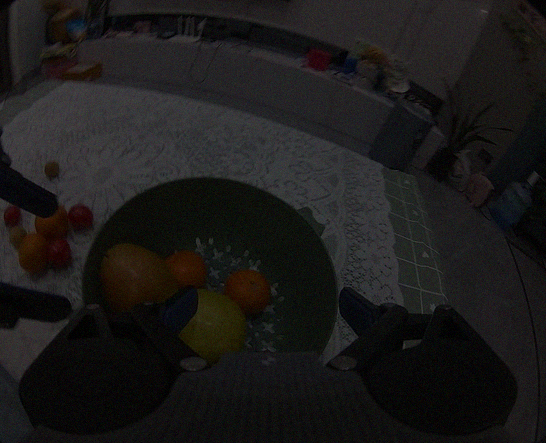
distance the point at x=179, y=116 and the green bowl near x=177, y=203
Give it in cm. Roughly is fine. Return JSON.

{"value_cm": 30}

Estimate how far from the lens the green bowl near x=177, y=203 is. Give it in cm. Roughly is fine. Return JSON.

{"value_cm": 24}

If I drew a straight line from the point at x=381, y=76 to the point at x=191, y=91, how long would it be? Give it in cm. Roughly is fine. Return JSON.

{"value_cm": 123}

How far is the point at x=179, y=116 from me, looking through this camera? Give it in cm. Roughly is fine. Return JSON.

{"value_cm": 45}

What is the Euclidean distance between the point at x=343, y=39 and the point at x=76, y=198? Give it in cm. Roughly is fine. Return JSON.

{"value_cm": 169}

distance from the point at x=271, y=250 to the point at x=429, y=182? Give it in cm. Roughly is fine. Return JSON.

{"value_cm": 166}

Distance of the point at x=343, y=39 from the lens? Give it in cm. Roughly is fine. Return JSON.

{"value_cm": 124}

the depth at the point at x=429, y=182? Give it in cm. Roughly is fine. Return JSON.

{"value_cm": 148}

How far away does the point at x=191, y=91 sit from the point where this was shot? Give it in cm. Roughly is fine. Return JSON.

{"value_cm": 142}

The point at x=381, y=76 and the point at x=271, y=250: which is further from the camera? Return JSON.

{"value": "point at x=381, y=76"}

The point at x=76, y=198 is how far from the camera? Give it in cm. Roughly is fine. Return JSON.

{"value_cm": 28}

